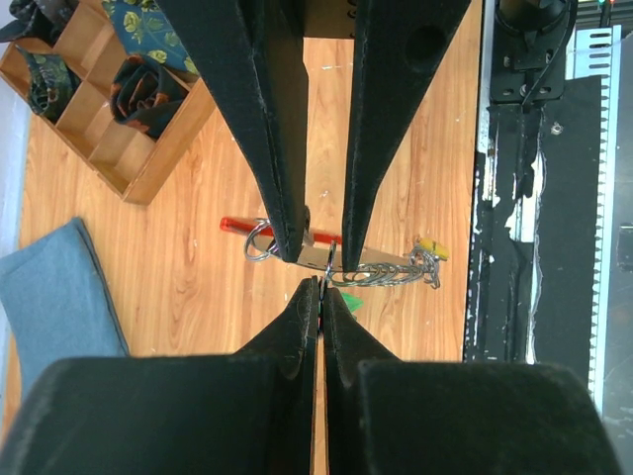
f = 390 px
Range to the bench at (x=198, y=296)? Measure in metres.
0.525 metres

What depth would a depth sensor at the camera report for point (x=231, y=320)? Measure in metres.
0.507 metres

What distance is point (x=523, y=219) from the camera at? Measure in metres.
0.405 metres

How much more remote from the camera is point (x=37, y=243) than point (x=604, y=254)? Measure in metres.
0.217 metres

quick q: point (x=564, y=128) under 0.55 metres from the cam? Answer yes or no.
yes

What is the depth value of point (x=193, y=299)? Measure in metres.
0.527 metres

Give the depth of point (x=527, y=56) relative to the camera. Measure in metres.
0.401 metres

